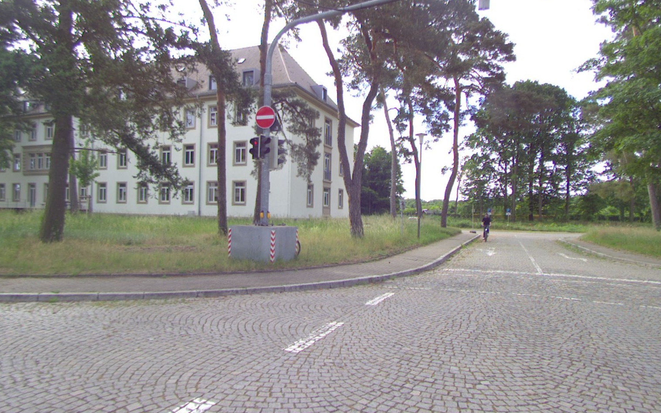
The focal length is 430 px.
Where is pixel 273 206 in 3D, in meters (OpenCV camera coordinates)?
(-5.05, 0.05, 37.91)

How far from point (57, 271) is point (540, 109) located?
3386 cm

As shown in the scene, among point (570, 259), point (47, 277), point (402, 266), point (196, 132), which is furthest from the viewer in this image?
point (196, 132)

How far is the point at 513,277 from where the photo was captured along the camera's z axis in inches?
445

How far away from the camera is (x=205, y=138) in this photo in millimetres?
40774

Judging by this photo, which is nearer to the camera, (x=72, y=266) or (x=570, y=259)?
(x=72, y=266)

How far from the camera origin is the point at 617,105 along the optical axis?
17.8 meters

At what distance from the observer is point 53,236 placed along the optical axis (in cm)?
1396

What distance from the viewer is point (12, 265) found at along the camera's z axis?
30.1 feet

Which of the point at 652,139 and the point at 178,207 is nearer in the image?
the point at 652,139

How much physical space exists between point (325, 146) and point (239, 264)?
34710 millimetres

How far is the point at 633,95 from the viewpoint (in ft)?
57.4

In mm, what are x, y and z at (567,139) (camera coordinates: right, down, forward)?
(43362, -11861, 82110)

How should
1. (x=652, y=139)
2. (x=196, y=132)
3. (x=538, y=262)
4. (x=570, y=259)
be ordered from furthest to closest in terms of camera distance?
1. (x=196, y=132)
2. (x=652, y=139)
3. (x=570, y=259)
4. (x=538, y=262)

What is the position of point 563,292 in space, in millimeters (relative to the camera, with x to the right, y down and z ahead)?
(4624, 1657, 8870)

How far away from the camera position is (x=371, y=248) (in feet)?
51.3

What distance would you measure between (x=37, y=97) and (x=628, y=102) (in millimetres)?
20254

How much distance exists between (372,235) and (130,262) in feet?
32.5

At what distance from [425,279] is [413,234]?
11.6m

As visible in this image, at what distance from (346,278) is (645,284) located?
710 centimetres

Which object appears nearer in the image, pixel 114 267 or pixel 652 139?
pixel 114 267

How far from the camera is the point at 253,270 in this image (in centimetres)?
1049

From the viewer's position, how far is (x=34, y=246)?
1267 cm
